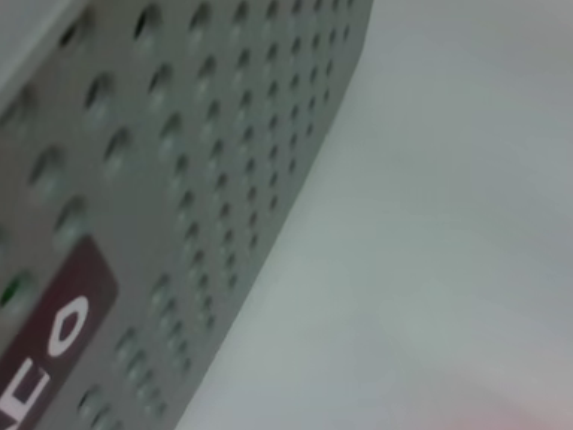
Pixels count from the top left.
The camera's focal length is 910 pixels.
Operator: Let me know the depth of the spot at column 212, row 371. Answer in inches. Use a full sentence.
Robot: In camera coordinates, the spot at column 212, row 371 has a depth of 8.6 inches.
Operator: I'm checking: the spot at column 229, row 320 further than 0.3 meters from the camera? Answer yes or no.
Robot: No
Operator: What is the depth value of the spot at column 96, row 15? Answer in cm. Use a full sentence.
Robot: The depth of the spot at column 96, row 15 is 9.0 centimeters.
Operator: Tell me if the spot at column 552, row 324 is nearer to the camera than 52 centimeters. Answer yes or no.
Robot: Yes
